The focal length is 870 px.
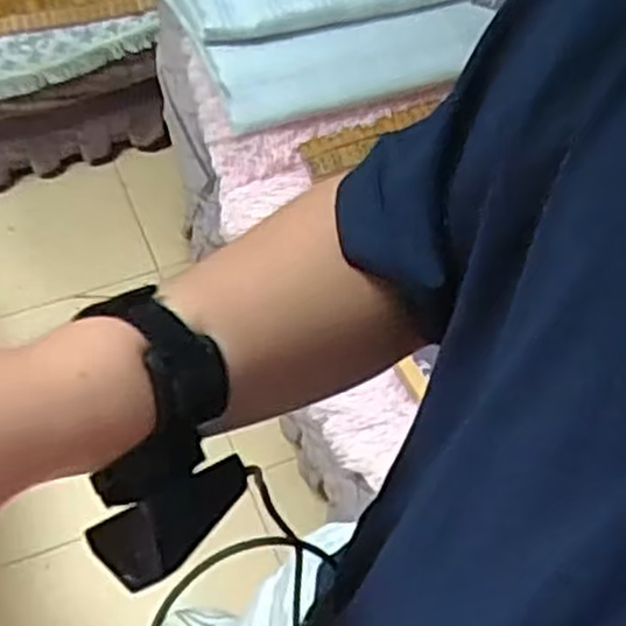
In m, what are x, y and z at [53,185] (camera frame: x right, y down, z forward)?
(-0.627, -0.306, 2.066)

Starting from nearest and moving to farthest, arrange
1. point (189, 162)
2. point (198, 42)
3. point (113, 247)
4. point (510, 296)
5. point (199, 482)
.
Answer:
point (510, 296)
point (199, 482)
point (198, 42)
point (189, 162)
point (113, 247)

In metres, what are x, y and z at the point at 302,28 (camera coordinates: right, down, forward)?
(-0.016, -0.456, 1.378)

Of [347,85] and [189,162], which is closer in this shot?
[347,85]

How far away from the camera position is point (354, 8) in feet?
4.678

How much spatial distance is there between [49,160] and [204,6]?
0.834 meters

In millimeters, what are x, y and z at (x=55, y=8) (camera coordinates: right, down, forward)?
(-539, -636, 1771)

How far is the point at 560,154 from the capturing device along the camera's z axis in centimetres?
27.9

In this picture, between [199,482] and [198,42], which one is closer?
[199,482]

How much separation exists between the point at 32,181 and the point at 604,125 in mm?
1989

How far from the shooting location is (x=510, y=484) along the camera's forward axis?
29.8 cm

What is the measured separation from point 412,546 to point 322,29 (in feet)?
3.803

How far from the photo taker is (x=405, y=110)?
60.10 inches

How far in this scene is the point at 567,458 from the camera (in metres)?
0.272

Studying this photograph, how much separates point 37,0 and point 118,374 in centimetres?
170.1

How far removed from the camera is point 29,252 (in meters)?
1.952

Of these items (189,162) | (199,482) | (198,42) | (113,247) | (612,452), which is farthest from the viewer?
(113,247)

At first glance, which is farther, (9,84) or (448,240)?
(9,84)

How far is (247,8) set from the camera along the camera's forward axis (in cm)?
137.4

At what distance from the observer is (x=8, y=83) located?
1.809m

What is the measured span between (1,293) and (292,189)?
77.9cm

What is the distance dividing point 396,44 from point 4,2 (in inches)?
33.93

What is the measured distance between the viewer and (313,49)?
1.374 meters
